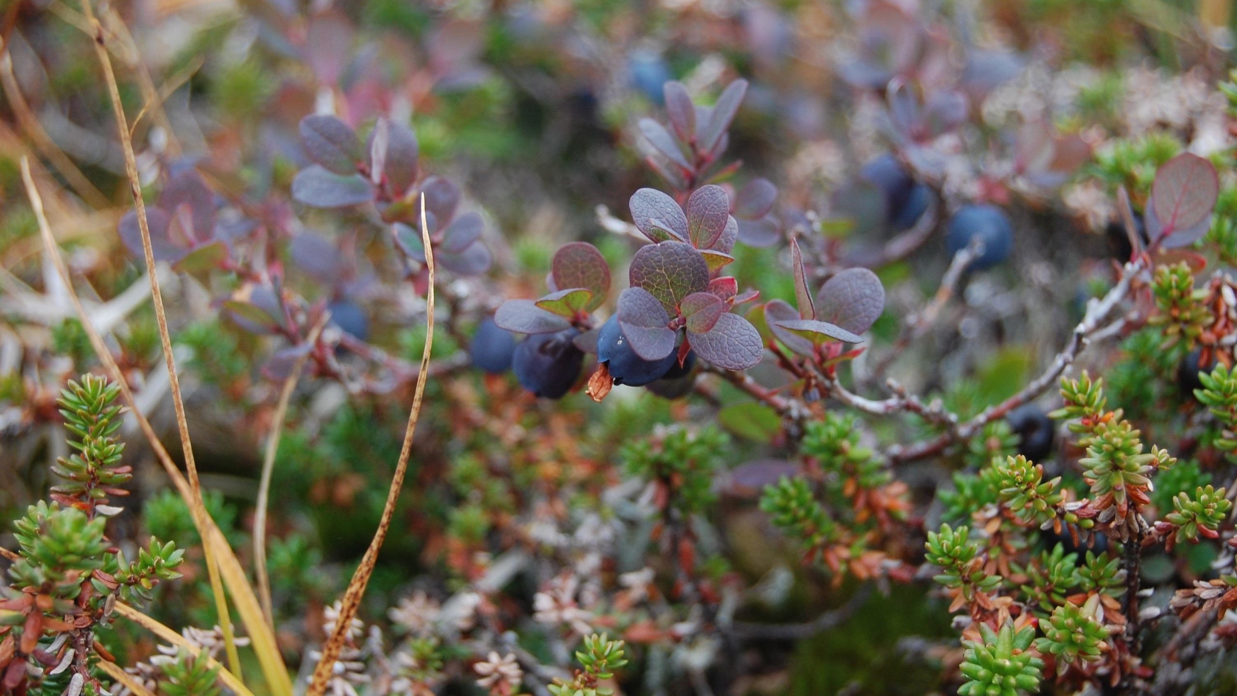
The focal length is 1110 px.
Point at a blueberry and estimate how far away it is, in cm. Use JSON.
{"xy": [628, 358], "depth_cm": 11.4}
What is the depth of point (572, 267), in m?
0.124
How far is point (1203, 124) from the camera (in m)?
0.183
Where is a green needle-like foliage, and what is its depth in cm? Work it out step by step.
Location: (92, 446)
Endpoints: (91, 515), (92, 374)
Size in the image = √((92 - 91)² + (515 - 374)²) = 141 px
Physical size ≈ 1.5 cm
Depth = focal length × physical size / size in the image = 1110 × 1.5 / 141 = 11.8 cm
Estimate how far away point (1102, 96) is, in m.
0.193
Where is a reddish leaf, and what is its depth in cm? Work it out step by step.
Location: (1183, 199)
Endpoints: (1168, 245), (1196, 155)
Size in the image = √((1196 - 1168)² + (245 - 155)²) = 94 px
Physical size ≈ 1.1 cm
Depth = focal length × physical size / size in the image = 1110 × 1.1 / 94 = 13.0 cm
